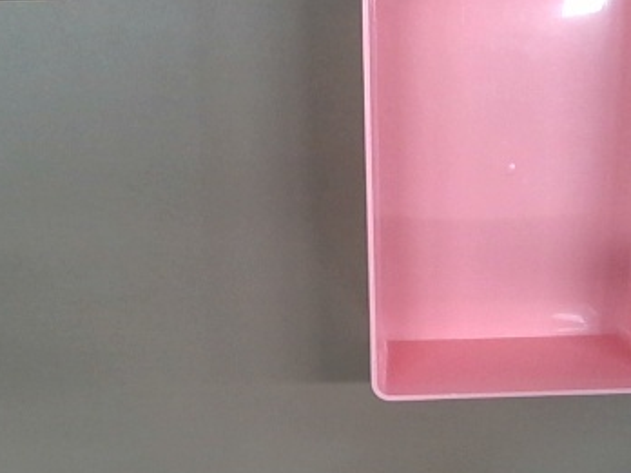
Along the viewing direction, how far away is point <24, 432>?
0.656 meters
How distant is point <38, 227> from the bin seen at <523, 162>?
0.414 meters
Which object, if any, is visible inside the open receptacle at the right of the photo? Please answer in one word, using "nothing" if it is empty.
Nothing
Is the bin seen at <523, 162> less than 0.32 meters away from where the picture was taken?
no
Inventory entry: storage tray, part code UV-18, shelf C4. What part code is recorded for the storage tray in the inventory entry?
Part code UV-18
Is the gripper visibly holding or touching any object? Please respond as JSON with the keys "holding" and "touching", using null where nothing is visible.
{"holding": null, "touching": null}
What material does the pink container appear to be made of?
The pink container appears to be made of smooth, glossy plastic.
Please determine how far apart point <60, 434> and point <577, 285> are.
0.492 meters
